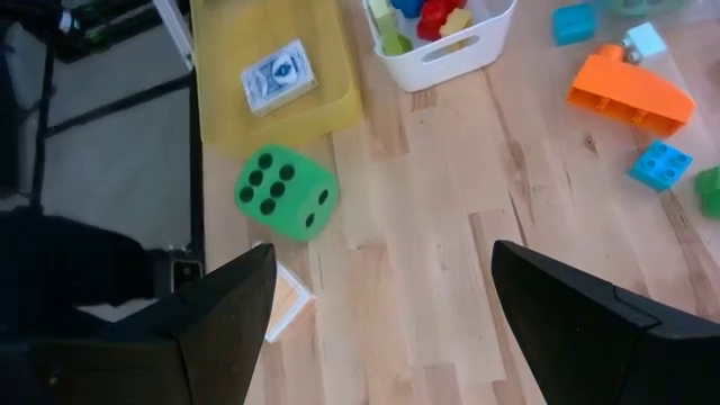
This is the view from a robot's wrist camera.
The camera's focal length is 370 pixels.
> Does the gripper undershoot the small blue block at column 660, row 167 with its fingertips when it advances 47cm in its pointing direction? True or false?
false
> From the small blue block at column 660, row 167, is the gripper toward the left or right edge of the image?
left
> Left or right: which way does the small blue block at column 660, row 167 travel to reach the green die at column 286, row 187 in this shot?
left
